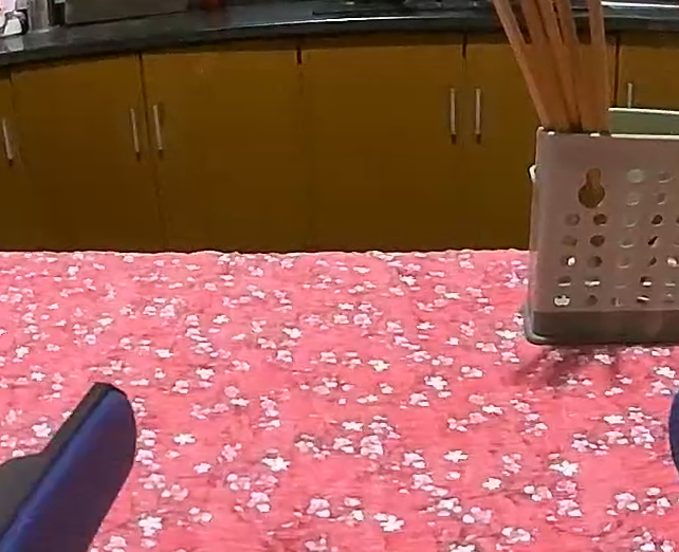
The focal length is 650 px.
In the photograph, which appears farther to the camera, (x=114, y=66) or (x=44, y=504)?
(x=114, y=66)

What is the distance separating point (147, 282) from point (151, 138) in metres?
1.077

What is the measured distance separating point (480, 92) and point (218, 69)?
607mm

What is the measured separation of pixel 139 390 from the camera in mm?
383

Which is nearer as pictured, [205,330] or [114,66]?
[205,330]

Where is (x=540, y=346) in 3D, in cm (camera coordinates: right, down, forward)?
(13.0, 4.7, 40.7)

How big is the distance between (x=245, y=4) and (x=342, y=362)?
1.665 m

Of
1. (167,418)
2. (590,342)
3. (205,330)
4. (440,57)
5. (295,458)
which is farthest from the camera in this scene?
(440,57)

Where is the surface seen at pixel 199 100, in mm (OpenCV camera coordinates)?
(-332, -400, 1453)

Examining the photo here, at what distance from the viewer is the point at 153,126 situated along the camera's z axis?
1.482 m

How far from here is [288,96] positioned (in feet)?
4.741

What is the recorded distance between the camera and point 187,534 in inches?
11.01

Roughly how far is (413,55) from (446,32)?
94 millimetres

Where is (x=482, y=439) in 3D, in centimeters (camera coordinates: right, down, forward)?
(7.4, 8.7, 33.1)

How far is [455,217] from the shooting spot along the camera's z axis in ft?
5.126

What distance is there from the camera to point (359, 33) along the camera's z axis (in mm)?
1380

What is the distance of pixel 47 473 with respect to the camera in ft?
0.283

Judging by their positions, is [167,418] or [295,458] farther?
[167,418]

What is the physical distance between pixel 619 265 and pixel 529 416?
0.113 metres

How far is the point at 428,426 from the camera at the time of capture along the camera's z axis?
0.344m

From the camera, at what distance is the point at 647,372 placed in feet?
1.197

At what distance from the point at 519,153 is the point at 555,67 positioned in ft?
4.018

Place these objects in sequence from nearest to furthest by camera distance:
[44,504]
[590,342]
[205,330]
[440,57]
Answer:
[44,504] < [590,342] < [205,330] < [440,57]
